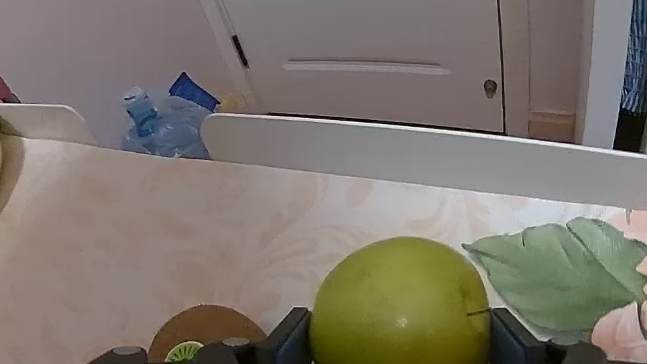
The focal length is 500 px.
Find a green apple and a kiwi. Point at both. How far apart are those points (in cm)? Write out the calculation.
Green apple: at (400, 323), depth ≈ 11.3 cm
Kiwi: at (202, 325), depth ≈ 15.4 cm
Gap across the image ≈ 6.6 cm
Depth gap = 15.4 - 11.3 = 4.1 cm
Distance = √(gap across the image² + depth gap²) = √(6.6² + 4.1²) = 7.8 cm
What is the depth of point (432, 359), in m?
0.112
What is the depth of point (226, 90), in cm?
146.6
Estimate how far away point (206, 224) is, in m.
0.229
